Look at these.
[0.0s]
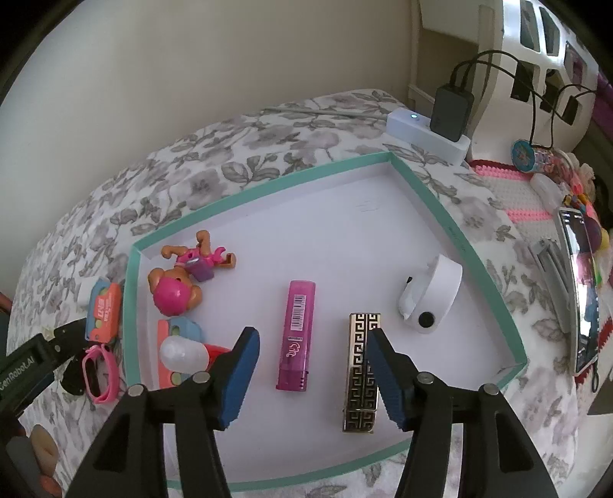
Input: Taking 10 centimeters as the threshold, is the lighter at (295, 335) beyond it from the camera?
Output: Yes
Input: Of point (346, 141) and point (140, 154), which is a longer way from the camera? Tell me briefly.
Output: Point (140, 154), by depth.
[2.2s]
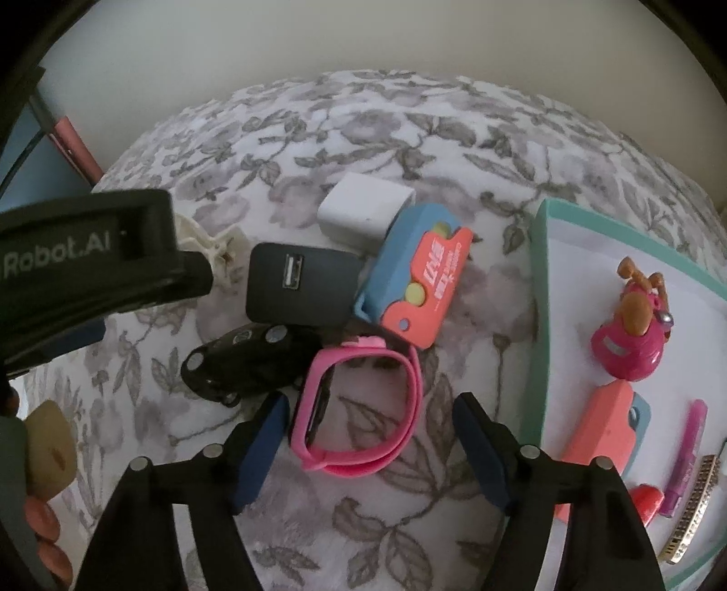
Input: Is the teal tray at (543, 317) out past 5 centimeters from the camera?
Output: Yes
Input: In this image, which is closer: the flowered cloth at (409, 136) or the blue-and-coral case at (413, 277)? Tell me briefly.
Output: The blue-and-coral case.
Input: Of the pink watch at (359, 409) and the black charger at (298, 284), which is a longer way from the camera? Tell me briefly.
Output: The pink watch lies farther out.
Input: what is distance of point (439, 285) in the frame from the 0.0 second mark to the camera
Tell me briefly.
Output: Depth: 12 centimeters.
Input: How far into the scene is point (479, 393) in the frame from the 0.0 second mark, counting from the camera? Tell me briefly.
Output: Approximately 7 centimeters.
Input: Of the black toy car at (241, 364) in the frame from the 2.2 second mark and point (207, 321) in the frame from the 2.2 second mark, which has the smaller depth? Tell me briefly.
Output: The black toy car at (241, 364) in the frame from the 2.2 second mark is closest.
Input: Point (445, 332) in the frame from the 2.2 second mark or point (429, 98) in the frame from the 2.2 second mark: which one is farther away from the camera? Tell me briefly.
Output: That's point (429, 98) in the frame from the 2.2 second mark.
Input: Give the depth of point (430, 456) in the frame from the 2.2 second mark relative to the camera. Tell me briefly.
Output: Depth: 11 centimeters.
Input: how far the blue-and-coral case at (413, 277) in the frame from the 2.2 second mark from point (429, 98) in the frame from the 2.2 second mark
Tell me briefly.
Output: Best guess: 26 centimeters.
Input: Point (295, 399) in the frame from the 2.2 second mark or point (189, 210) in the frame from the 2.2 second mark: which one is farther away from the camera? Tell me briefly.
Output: Point (189, 210) in the frame from the 2.2 second mark, I'd say.
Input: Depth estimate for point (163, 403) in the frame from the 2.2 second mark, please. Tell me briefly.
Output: 14 centimeters or so.
